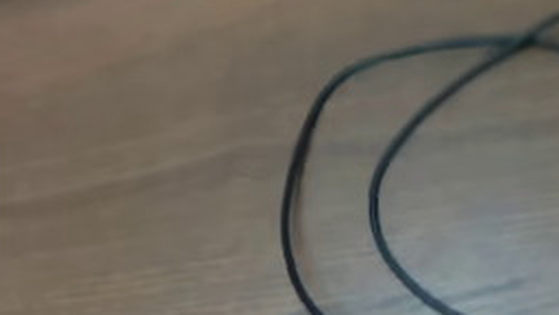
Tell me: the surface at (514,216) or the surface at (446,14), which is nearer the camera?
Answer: The surface at (514,216)
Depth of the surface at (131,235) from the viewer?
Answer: 42.4 cm
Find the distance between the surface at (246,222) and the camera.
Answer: 40.8 cm
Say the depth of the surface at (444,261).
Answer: 36.6 cm
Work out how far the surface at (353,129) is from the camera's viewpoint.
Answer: 41.6 cm
